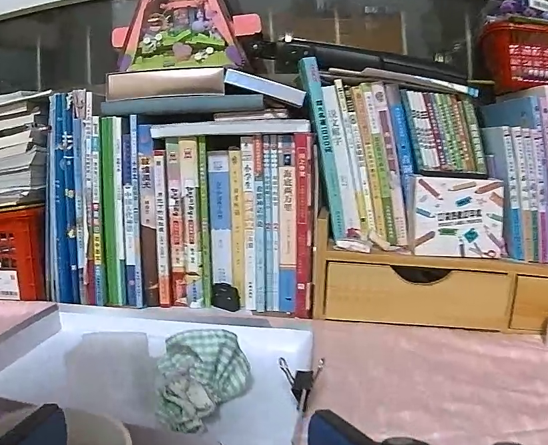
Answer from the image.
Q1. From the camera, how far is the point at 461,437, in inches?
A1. Approximately 13.5 in.

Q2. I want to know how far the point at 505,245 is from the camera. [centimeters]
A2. Approximately 58.9 cm.

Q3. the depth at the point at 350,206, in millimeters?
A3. Approximately 641 mm.

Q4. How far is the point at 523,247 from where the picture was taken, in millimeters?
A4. Approximately 578 mm.

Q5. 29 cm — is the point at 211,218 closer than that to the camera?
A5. No.

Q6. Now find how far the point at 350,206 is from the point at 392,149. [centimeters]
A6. Approximately 9.4 cm.

